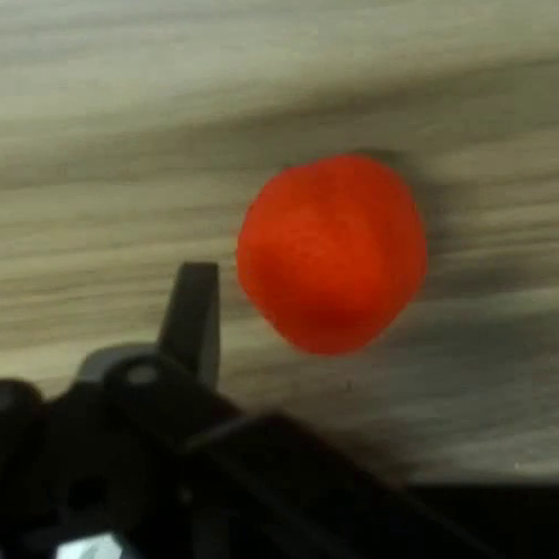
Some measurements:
Check whether the round red-orange toy @ <334, 230> measures more than 10 cm from side to side. True or false?
false

Give me the depth of the round red-orange toy @ <334, 230>. Reply in plain English.
Its depth is about 17.2 cm.

